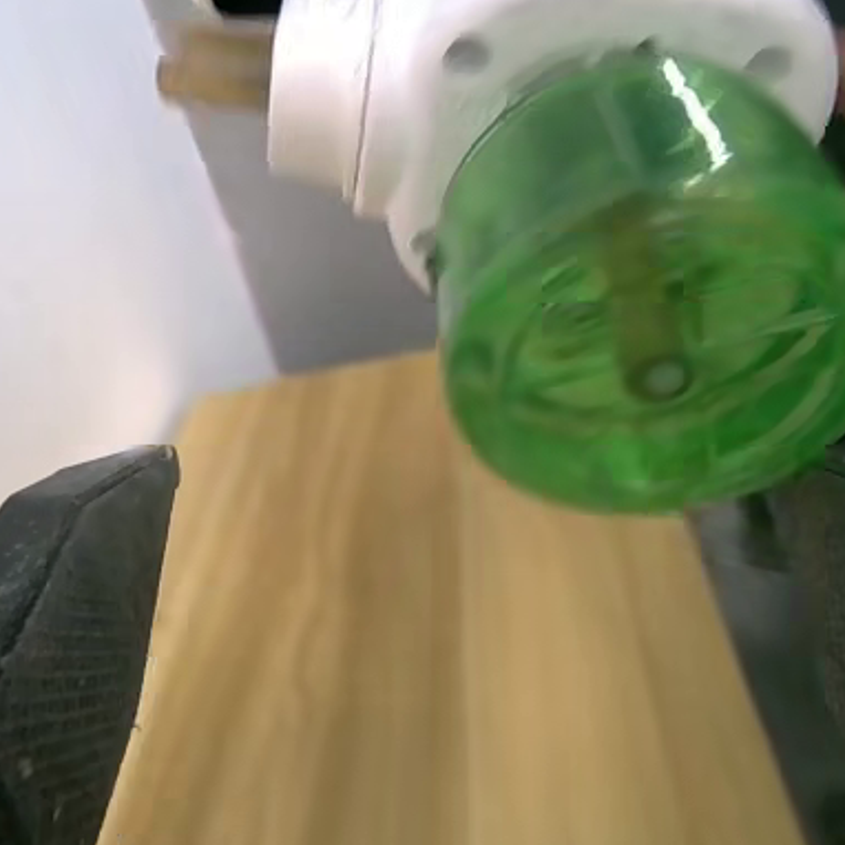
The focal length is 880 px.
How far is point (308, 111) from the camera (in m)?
0.106
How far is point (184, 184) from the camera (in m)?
0.713
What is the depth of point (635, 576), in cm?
36.8
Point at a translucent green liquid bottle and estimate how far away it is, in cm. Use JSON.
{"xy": [673, 293], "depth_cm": 8.1}
